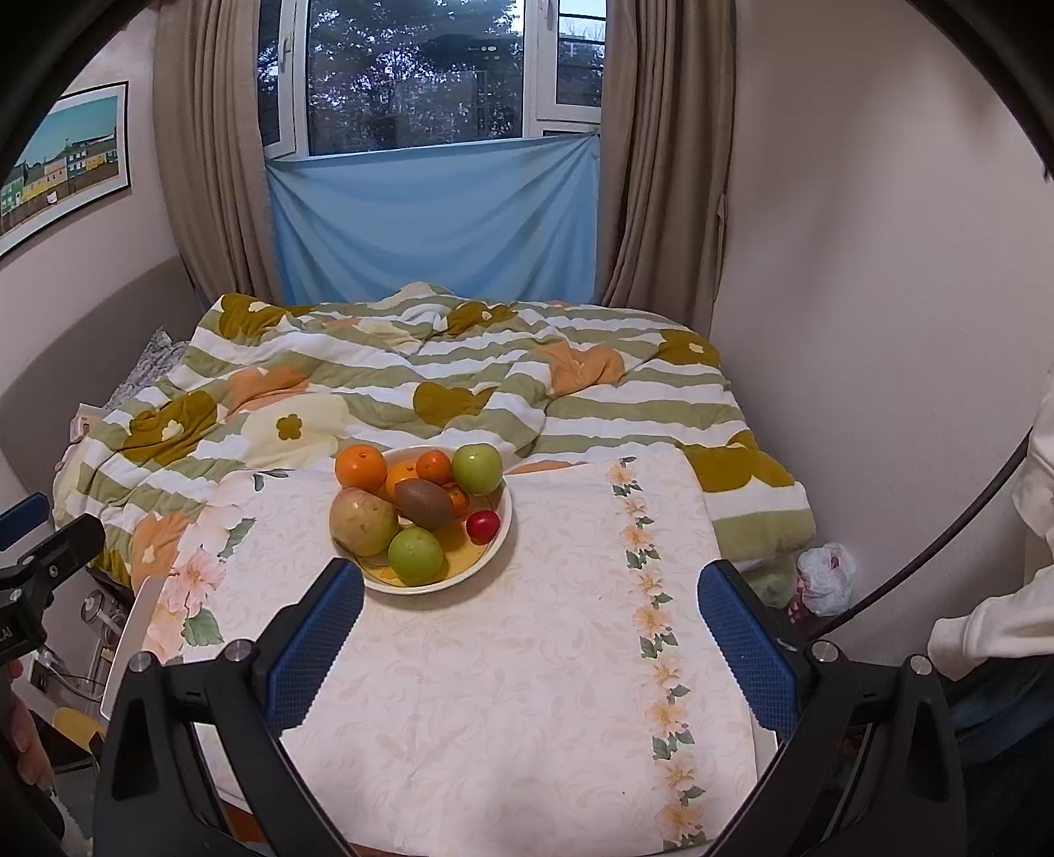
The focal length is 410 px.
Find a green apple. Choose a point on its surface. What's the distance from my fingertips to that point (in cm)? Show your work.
Where the fingertips would meet: at (531, 562), depth ≈ 12.9 cm
Green apple: at (477, 462), depth ≈ 41.1 cm
Ahead = object depth − fingertip depth = 41.1 − 12.9 = 28.2 cm
Right of the fingertips ≈ -5.2 cm
Down from the fingertips ≈ -2.4 cm
Distance = √(ahead² + right² + down²) = √(28.2² + (-5.2)² + (-2.4)²) = 28.8 cm
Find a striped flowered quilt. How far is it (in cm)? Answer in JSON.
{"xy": [269, 391], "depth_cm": 89.4}
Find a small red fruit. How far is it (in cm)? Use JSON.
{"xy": [481, 525], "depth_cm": 40.5}
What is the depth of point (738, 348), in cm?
115.3
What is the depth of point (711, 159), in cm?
102.3
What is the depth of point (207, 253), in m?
1.102
